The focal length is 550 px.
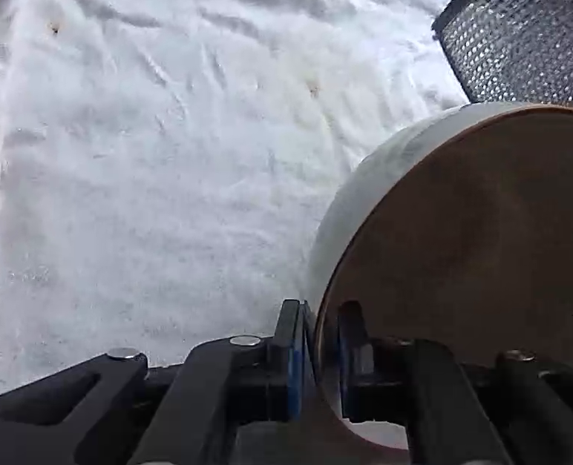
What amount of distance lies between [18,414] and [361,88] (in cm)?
21.0

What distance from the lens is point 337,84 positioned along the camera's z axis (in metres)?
0.244

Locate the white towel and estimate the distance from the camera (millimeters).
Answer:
(87, 146), 193 millimeters

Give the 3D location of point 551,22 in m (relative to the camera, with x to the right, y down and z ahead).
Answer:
(0.086, -0.067, 0.157)

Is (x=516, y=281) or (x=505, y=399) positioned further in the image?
(x=516, y=281)

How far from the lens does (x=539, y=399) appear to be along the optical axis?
0.247 ft

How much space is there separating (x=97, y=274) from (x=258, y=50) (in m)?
0.127

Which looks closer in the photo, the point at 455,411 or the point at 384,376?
the point at 455,411

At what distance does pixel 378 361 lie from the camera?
4.33 inches

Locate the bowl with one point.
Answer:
(480,235)

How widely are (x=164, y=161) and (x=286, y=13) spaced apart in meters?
0.108

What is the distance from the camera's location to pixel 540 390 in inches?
3.08

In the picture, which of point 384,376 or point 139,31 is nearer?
point 384,376

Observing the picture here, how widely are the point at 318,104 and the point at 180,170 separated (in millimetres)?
71

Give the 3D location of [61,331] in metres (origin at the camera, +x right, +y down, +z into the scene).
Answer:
(-0.070, 0.032, 0.161)

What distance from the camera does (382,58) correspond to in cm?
26.1

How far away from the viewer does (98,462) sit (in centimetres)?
7.0

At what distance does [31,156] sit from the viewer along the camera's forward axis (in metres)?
0.182

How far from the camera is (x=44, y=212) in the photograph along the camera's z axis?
17.6 cm
